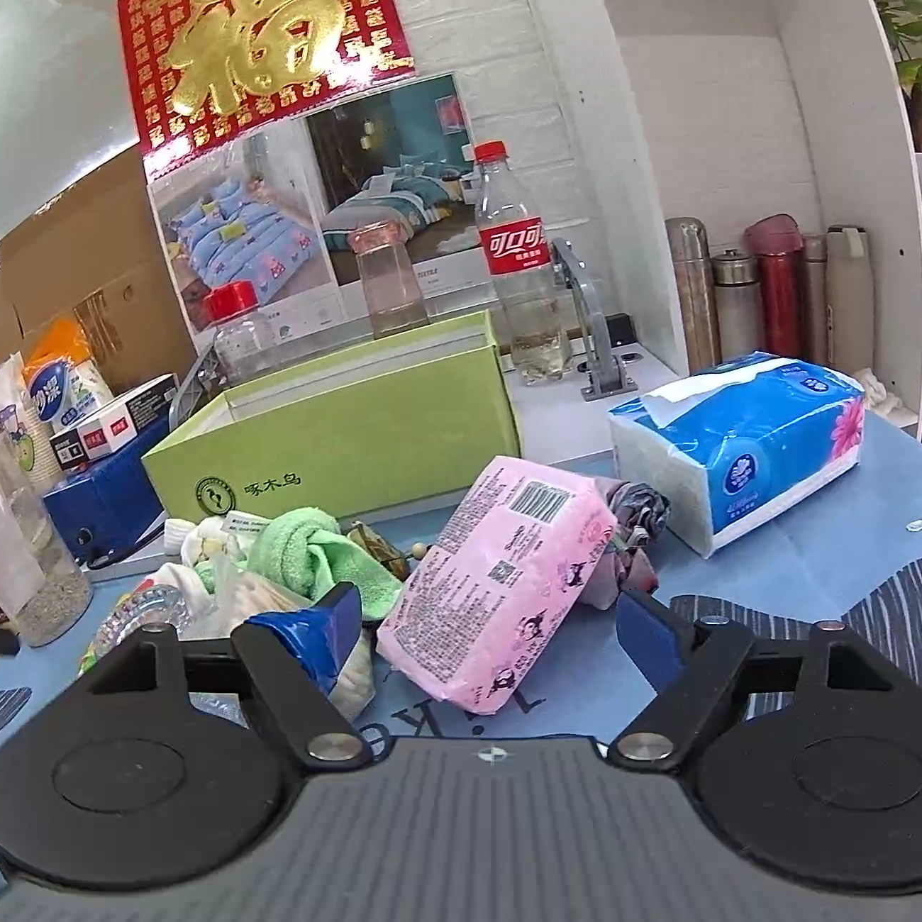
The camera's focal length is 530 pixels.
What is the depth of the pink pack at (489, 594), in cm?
21.8
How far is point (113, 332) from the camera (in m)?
0.58
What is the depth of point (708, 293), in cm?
57.8
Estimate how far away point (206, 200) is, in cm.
51.9
